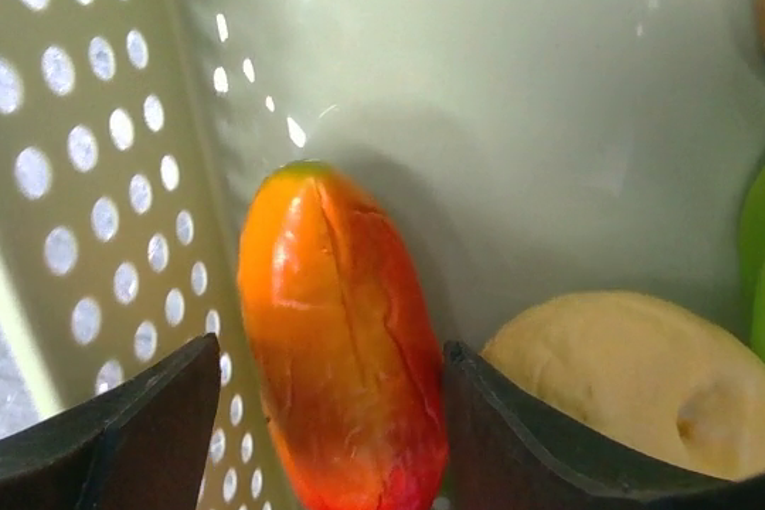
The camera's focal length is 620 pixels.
[request] Which way is the pale green basket @ column 23, row 177 from the fingertips, left or right, and how far? Give it in metres.
[reply] left 0.048 m
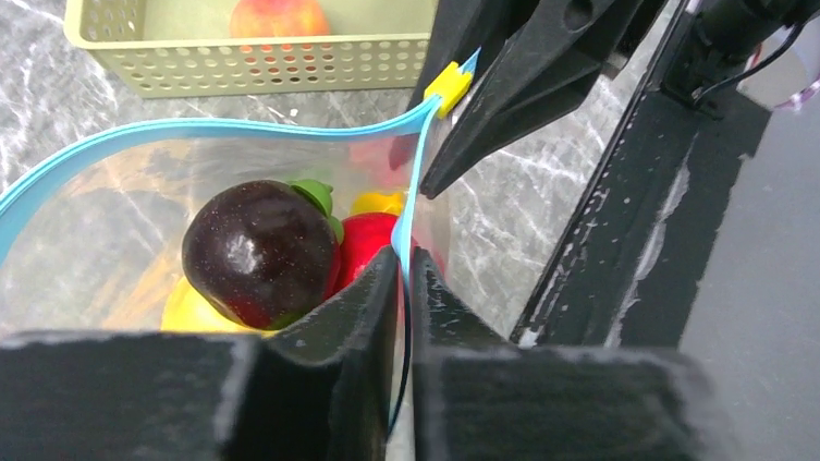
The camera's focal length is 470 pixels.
[request] Which way is the dark purple fruit from the fingertips, left or right, and how far? Give it in metres.
[reply] left 0.058 m
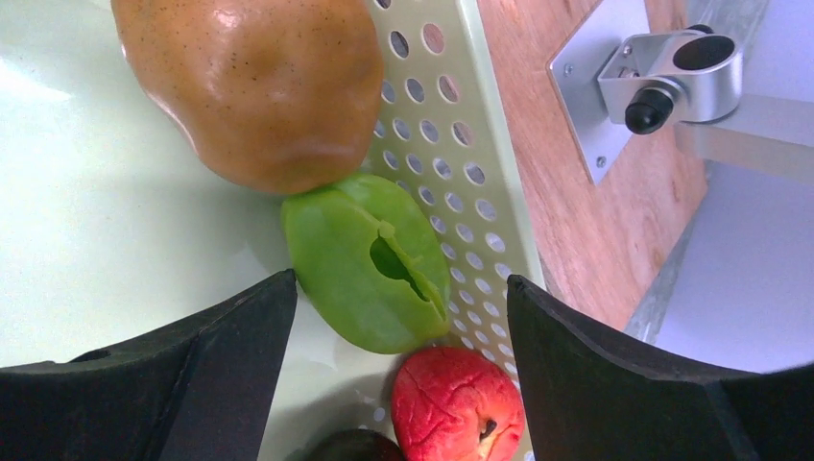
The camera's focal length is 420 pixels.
[request] Which way is the red fruit @ column 456, row 403 from the fingertips, left or right, and how far? Give it in metres.
[reply] right 0.025 m
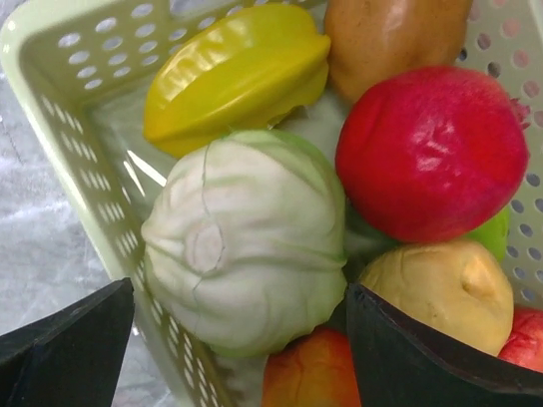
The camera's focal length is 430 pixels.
[request] Which way is the pale green cabbage from the fingertips, left or right, and how far? Give it in metres.
[reply] right 0.004 m
